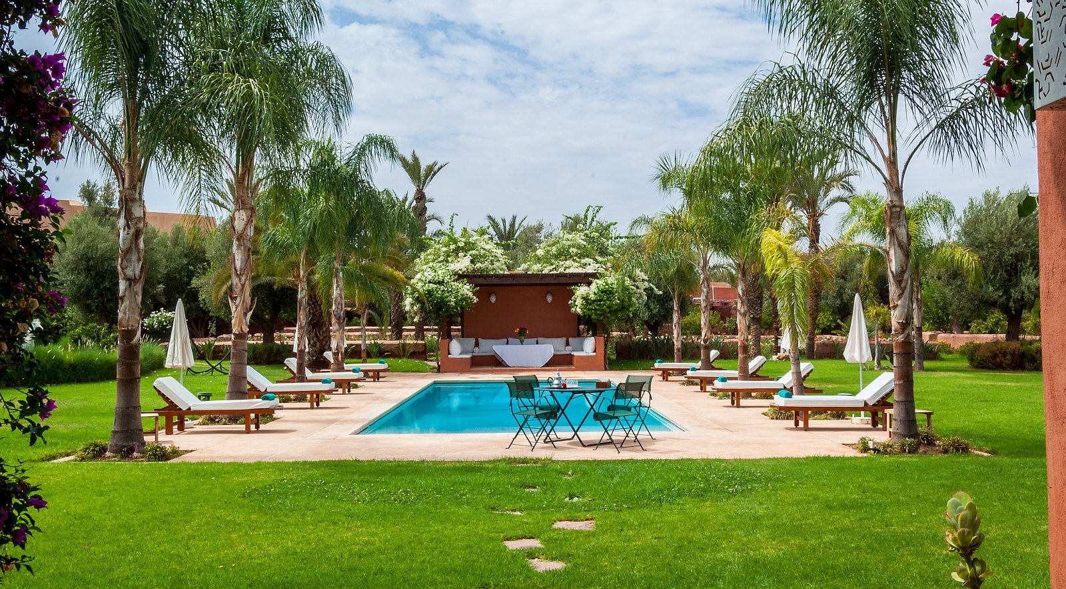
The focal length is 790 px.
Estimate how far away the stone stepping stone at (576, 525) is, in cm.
588.3
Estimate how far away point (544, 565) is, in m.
4.867
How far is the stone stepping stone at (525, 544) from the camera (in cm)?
536.3
